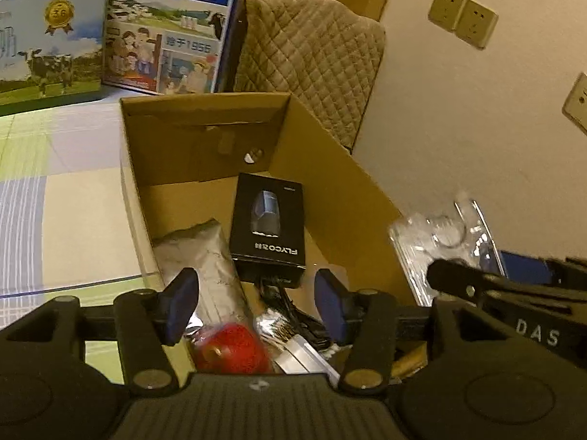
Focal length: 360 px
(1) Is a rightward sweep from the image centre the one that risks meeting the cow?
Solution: no
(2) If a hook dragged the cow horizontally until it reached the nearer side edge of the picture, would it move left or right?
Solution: left
